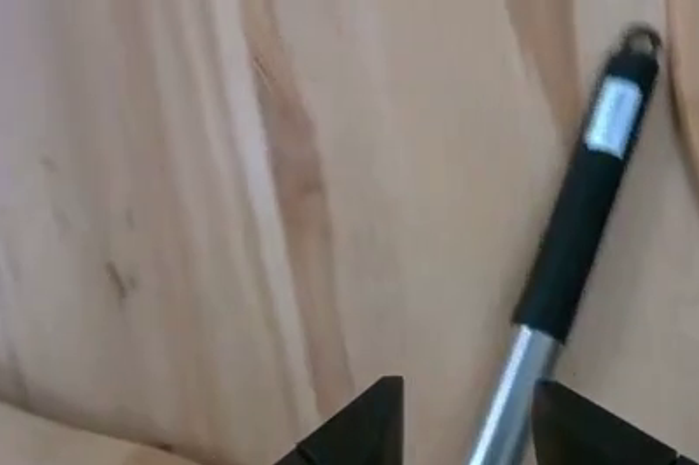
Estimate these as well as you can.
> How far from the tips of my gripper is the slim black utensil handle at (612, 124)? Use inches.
Straight-line range from the fingertips to the slim black utensil handle at (612, 124): 5.8 in.
